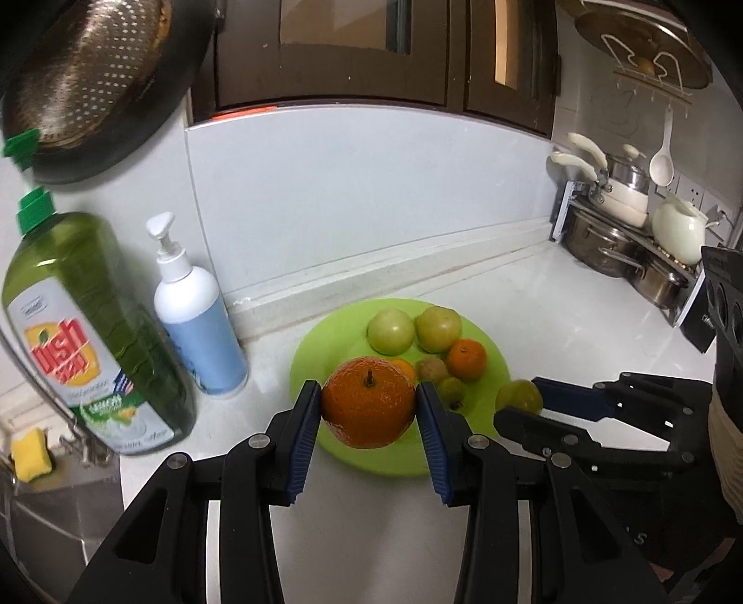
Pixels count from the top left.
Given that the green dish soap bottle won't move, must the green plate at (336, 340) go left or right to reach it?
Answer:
Left.
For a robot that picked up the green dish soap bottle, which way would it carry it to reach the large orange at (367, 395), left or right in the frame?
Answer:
Right.
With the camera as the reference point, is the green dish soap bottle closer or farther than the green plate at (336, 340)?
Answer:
Closer.
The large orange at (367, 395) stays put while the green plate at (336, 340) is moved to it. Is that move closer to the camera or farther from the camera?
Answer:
Closer.
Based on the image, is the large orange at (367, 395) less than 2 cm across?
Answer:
No.
